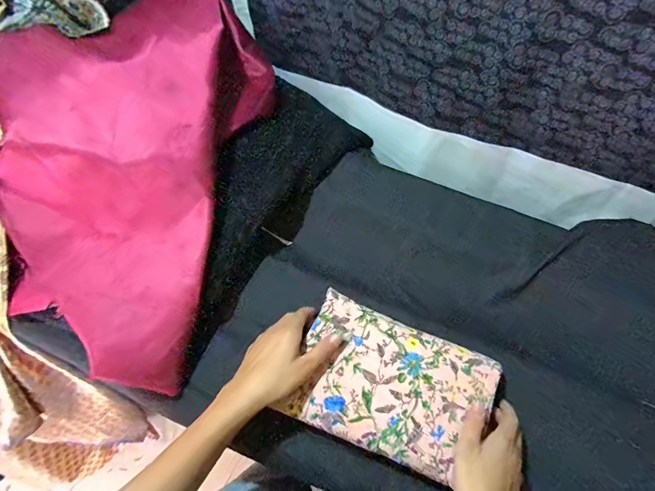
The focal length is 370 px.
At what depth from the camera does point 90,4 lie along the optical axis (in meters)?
0.530

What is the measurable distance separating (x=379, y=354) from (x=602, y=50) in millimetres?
545

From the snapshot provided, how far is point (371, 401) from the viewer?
0.399m

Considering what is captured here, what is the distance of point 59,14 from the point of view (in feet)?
1.743

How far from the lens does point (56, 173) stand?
444 millimetres

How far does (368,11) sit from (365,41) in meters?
0.054

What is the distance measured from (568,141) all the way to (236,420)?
0.690 meters

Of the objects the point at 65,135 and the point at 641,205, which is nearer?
the point at 65,135

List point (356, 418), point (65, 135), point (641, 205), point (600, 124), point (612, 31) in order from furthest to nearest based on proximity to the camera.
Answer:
1. point (641, 205)
2. point (600, 124)
3. point (612, 31)
4. point (65, 135)
5. point (356, 418)

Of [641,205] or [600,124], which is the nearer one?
[600,124]

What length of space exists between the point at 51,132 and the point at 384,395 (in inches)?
18.65

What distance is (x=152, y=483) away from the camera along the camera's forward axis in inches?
13.80

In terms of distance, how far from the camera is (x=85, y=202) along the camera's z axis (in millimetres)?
454

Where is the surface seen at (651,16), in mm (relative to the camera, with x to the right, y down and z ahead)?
(431, -304, 461)

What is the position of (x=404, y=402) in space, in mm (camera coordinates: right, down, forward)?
(86, 173, 396)

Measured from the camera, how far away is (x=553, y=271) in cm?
53.6

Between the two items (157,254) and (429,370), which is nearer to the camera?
(429,370)

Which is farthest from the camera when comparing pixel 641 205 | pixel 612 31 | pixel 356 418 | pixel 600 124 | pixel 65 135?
pixel 641 205

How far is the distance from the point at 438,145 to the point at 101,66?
612 mm

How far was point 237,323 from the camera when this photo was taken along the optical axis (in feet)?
1.682

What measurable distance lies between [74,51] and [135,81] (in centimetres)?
7.8

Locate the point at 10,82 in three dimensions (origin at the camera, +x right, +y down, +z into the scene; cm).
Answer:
(-35.2, -18.1, 44.8)

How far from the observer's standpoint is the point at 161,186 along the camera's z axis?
1.543 feet
